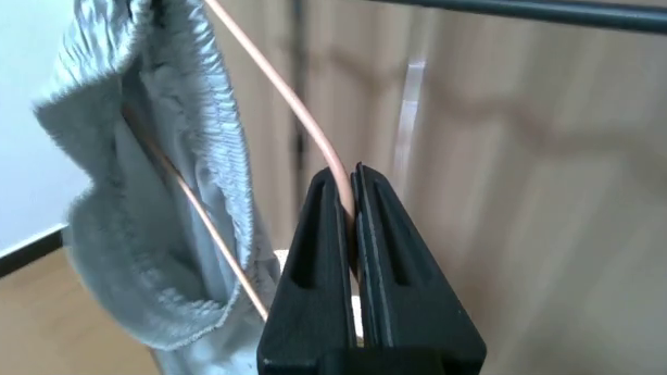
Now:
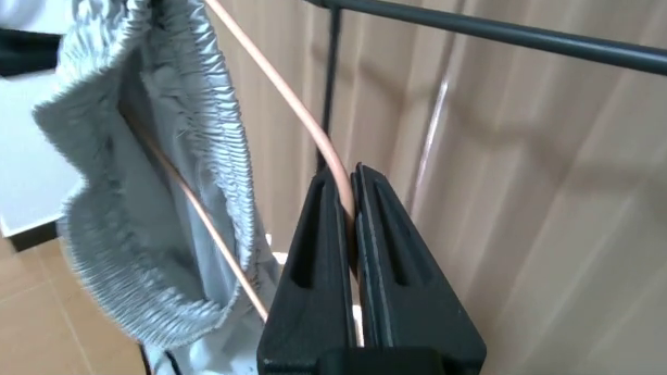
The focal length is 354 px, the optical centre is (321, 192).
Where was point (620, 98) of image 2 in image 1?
[593, 62]
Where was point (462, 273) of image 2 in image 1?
[452, 251]
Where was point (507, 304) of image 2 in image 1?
[499, 277]
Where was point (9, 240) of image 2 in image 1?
out of view
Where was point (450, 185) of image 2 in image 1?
[432, 166]
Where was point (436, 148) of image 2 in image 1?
[413, 128]
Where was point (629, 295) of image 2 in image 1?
[615, 255]
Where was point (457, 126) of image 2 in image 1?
[434, 106]
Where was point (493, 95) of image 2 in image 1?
[467, 70]
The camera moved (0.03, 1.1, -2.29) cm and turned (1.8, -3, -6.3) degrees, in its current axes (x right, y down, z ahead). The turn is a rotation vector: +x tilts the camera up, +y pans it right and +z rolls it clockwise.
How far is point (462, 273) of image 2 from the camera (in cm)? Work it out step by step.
In image 1: (452, 251)
Lens distortion: small
Corrected for the turn = (452, 251) rotated by (-1.8, 3, 6.3) degrees = (466, 279)
Disparity in y = 279 - 273 = 6 px, too small to triangulate
Depth: about 89.6 cm
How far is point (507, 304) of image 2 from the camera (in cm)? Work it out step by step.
In image 1: (499, 277)
Lens distortion: small
Corrected for the turn = (499, 277) rotated by (-1.8, 3, 6.3) degrees = (513, 312)
Disparity in y = 312 - 304 = 8 px, too small to triangulate
Depth: about 84.8 cm
